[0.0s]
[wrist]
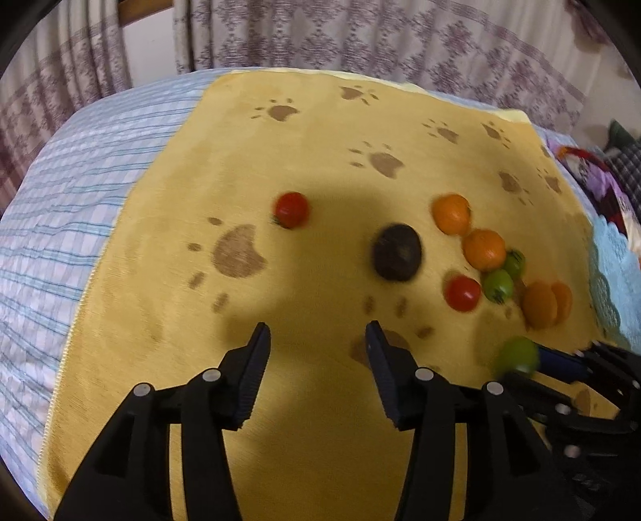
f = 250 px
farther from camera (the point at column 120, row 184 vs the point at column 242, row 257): point at column 120, row 184
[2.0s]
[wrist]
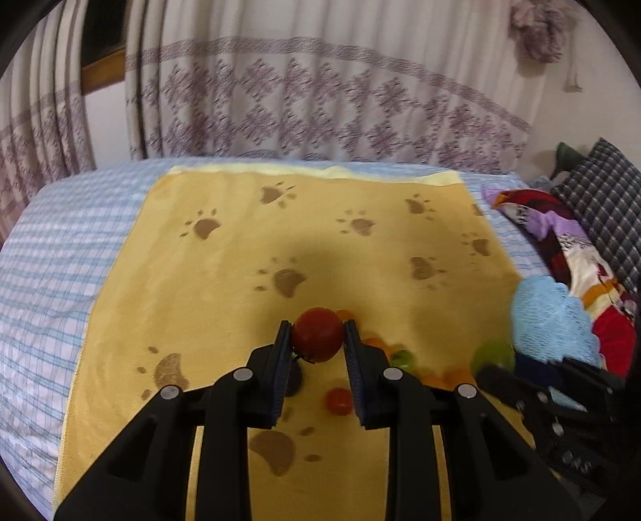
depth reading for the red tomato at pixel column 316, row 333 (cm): 11
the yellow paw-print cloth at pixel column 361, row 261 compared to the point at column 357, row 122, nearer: yellow paw-print cloth at pixel column 361, row 261
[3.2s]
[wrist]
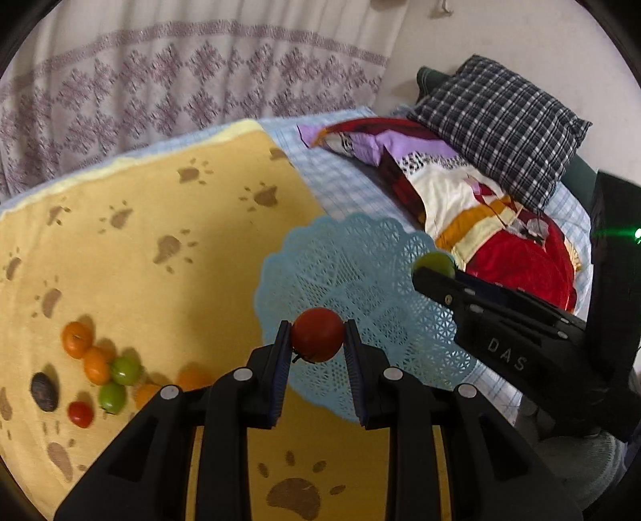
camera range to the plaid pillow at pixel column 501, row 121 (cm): 38
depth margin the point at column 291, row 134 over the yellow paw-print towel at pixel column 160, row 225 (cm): 19
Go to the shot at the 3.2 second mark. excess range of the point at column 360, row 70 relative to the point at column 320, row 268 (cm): 54
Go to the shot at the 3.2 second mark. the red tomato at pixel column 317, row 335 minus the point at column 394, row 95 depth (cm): -72
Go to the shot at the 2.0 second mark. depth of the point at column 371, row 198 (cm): 43
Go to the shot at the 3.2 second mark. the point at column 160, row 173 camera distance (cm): 33
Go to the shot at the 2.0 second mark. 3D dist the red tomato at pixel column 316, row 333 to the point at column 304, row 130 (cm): 70
